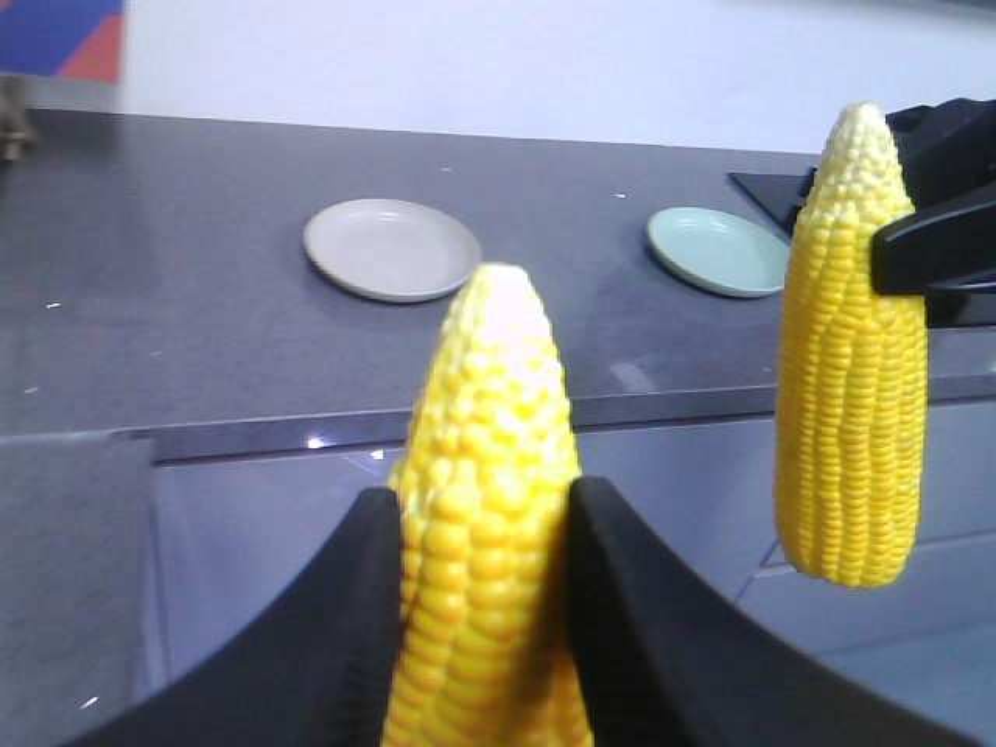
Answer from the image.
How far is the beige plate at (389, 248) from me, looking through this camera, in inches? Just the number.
33.8
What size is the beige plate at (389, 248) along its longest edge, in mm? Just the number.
198
